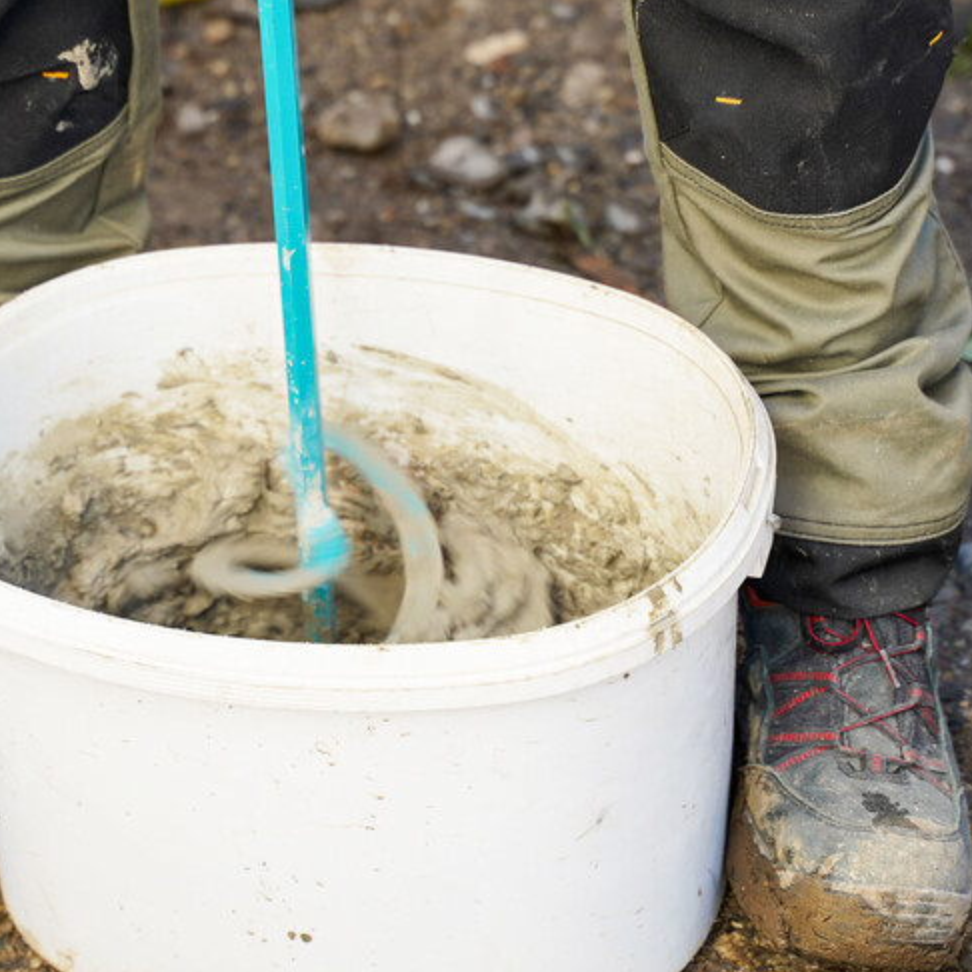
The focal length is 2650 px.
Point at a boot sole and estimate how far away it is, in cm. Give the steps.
Pixel: (843, 913)
Edges: (727, 875), (959, 947)
Apparent span = √((959 − 727)² + (947 − 875)²) = 243 px
Actual span ≈ 11.3 cm
Depth = focal length × actual span ÷ apparent span = 2650 × 11.3 ÷ 243 = 123.2 cm
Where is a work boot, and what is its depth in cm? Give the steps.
Pixel: (847, 791)
Edges: (815, 615), (879, 967)
Apparent span = √((879 − 815)² + (967 − 615)²) = 358 px
Actual span ≈ 17.1 cm
Depth = focal length × actual span ÷ apparent span = 2650 × 17.1 ÷ 358 = 126.6 cm
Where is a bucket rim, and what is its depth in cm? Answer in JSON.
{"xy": [309, 659], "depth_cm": 107.9}
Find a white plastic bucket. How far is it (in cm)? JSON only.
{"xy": [353, 749], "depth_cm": 110.6}
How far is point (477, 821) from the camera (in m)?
1.13
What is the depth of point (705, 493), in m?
1.28
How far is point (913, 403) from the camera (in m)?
1.28
